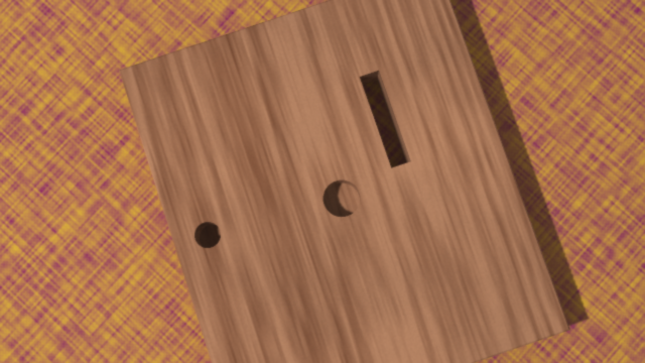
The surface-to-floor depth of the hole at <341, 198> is 9 mm.
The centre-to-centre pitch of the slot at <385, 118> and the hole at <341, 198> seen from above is 31 mm.
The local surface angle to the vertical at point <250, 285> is 90°.
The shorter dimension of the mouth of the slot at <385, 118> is 7 mm.
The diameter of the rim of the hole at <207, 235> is 9 mm.
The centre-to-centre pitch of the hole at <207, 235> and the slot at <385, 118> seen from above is 73 mm.
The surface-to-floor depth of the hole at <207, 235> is 12 mm.
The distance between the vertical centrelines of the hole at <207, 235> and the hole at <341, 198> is 47 mm.
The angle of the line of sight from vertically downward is 7°.
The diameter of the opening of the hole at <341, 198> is 13 mm.
